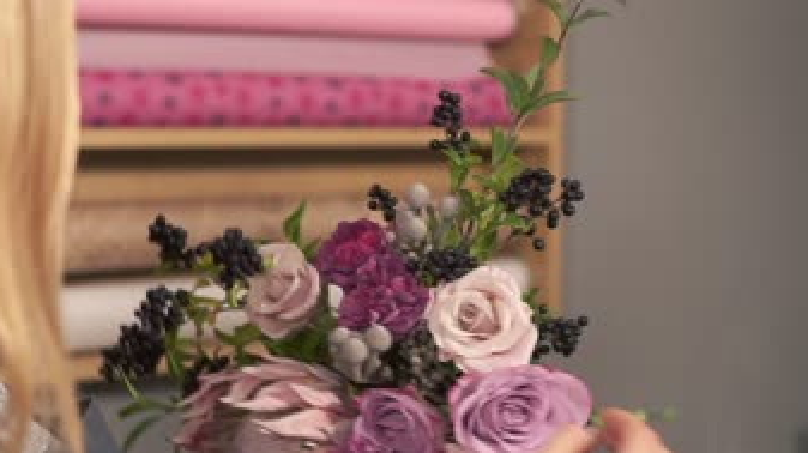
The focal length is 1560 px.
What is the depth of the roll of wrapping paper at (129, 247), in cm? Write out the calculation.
Endpoints: (66, 232), (368, 215)
True size ≈ 31.0 cm
Size in the image = √((368 − 66)² + (232 − 215)²) = 302 px
Depth = focal length × true size ÷ size in the image = 1560 × 31.0 ÷ 302 = 160.1 cm
